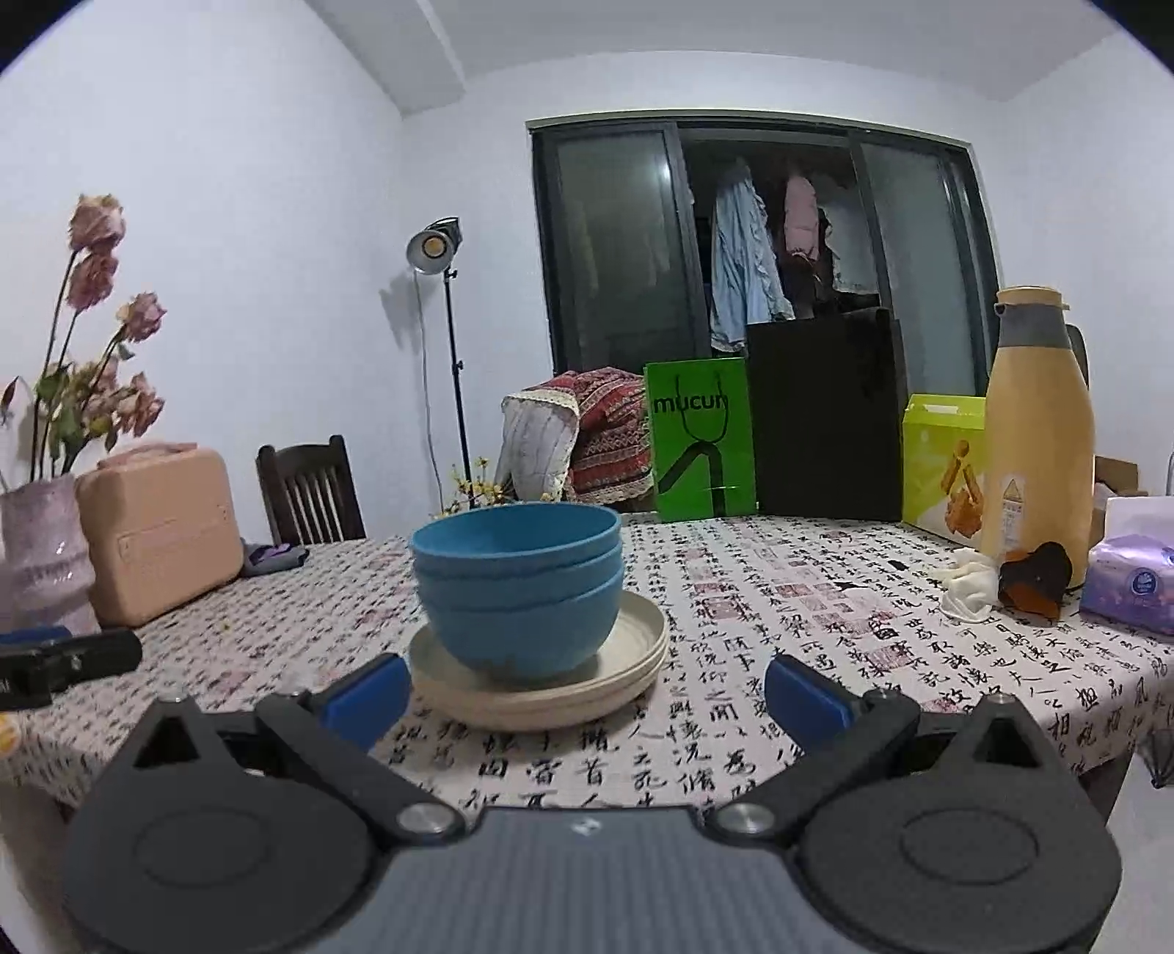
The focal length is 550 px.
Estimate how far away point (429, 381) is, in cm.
211.4
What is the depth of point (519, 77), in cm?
197.3
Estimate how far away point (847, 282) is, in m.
2.810
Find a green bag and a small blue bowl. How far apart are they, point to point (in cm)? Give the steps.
Green bag: at (698, 402), depth ≈ 89.3 cm
Small blue bowl: at (532, 643), depth ≈ 33.8 cm
Difference across the image ≈ 36.1 cm
Depth difference = 89.3 − 33.8 = 55.5 cm
Straight-line distance = √(difference across the image² + depth difference²) = √(36.1² + 55.5²) = 66.2 cm
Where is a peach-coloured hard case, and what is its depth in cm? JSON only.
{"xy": [156, 505], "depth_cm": 63.5}
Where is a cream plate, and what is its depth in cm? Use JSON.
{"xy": [593, 684], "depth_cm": 33.0}
